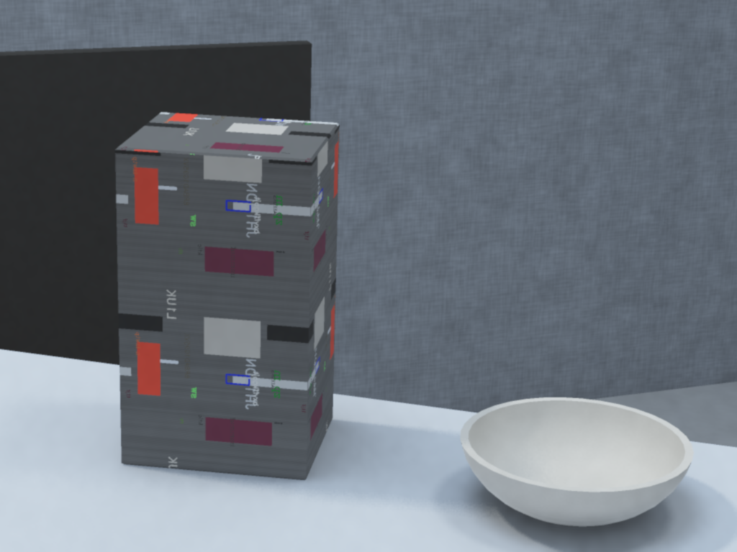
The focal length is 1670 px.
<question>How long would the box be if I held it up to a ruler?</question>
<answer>Approx. 0.136 m.</answer>
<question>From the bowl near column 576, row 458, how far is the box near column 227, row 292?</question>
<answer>Approx. 0.149 m.</answer>
